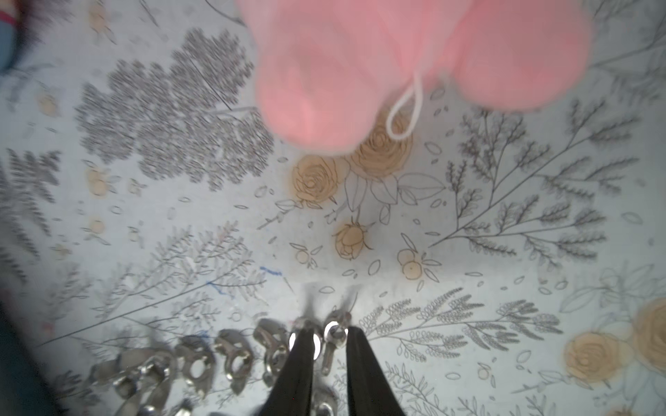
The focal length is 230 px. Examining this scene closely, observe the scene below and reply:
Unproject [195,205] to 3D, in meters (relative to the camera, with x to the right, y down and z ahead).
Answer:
(-0.083, -0.002, 0.145)

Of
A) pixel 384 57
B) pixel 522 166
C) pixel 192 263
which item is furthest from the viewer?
pixel 192 263

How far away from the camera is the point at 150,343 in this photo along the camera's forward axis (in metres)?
0.15

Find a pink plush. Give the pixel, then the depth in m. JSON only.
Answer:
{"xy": [360, 54], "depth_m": 0.055}

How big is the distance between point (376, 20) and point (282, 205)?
10.1 centimetres

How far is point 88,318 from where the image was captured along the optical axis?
0.15 meters

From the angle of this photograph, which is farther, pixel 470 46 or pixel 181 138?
pixel 181 138

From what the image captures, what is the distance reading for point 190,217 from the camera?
0.15 meters

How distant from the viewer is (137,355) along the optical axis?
0.460ft

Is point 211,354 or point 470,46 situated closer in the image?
point 470,46

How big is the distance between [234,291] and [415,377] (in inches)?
4.61

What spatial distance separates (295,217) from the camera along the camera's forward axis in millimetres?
139

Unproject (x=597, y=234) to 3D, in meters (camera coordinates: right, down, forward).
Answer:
(0.142, 0.013, 0.123)

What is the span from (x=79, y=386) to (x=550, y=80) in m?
0.29

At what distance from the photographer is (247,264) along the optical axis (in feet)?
0.47

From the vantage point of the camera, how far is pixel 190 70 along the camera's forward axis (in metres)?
0.14

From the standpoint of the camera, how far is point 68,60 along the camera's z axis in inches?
5.91

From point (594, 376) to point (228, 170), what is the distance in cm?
23.1
